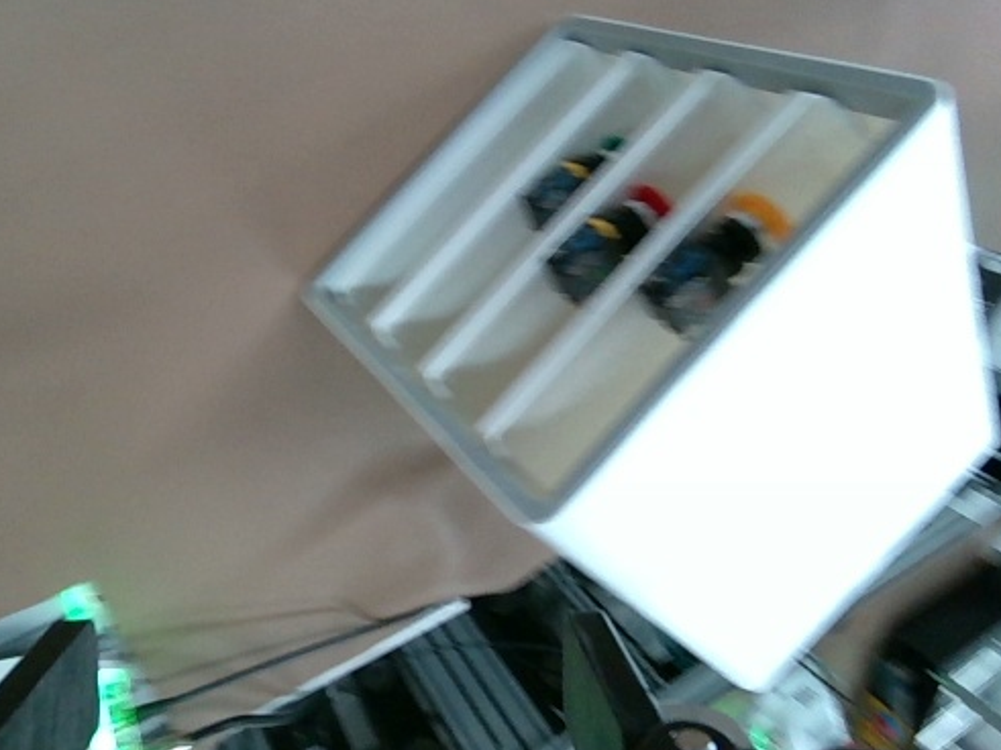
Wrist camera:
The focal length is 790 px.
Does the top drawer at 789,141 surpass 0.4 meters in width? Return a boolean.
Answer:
false
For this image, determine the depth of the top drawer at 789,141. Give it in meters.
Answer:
0.419 meters
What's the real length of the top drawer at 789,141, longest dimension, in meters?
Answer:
0.437 meters
